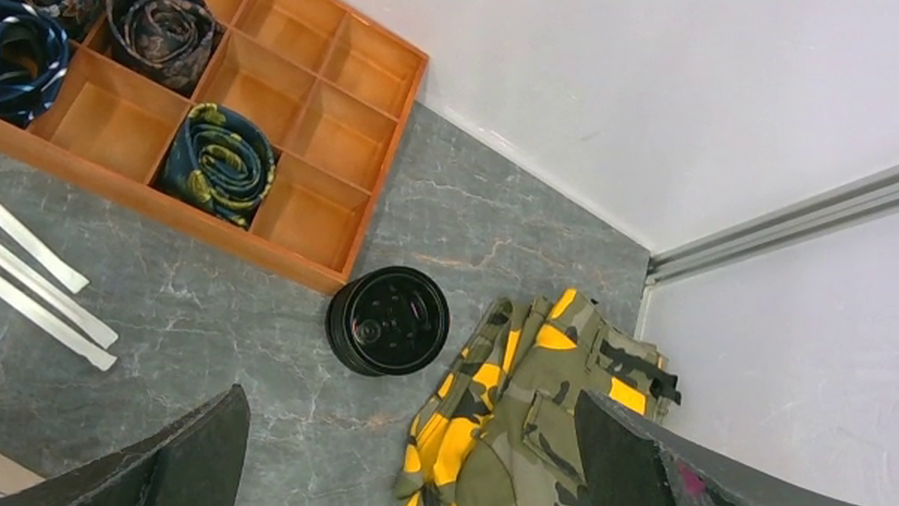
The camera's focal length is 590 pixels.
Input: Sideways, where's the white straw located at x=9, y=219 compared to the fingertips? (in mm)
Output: 307 millimeters to the left.
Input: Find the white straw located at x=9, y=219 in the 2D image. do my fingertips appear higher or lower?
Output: Lower.
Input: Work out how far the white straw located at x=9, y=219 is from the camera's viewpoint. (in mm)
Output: 441 millimeters.
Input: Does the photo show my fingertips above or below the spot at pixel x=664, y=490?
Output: Above.
